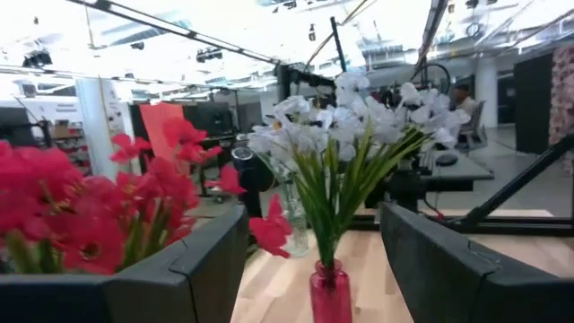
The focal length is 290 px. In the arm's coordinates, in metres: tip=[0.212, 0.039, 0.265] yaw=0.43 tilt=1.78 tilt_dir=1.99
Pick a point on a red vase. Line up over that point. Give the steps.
Red vase: at (329, 278)
Spot straight below the gripper: below the image
Gap right in the image: about 0.024 m
Gap up in the image: about 0.237 m
Image right, in the arm's axes = (cos(yaw), sin(yaw)) = (cos(0.43), sin(0.43)) = (0.909, 0.417)
Image up, in the arm's axes = (-sin(yaw), cos(yaw)) = (-0.417, 0.909)
Move = gap right * image right + gap up * image up = 0.024 * (0.909, 0.417) + 0.237 * (-0.417, 0.909) = (-0.077, 0.225) m
Goal = tip + move = (0.212, 0.039) + (-0.077, 0.225) = (0.135, 0.264) m
Distance to move = sqrt((-0.077)^2 + 0.225^2) = 0.238 m
Lined up already (within 0.02 m)? 0.238 >= 0.02, so no
